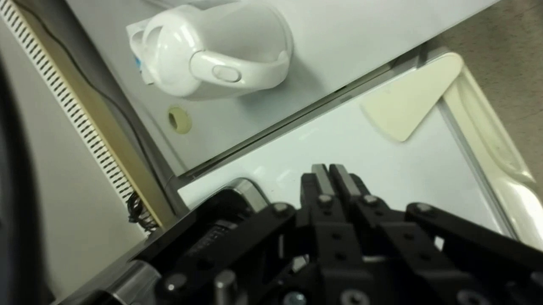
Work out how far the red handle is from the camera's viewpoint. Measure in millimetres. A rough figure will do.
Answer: not in view
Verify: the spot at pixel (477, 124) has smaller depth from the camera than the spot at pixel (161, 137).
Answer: yes
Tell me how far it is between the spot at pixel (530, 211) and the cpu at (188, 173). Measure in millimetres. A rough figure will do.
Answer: not found
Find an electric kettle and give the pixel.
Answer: (243, 38)
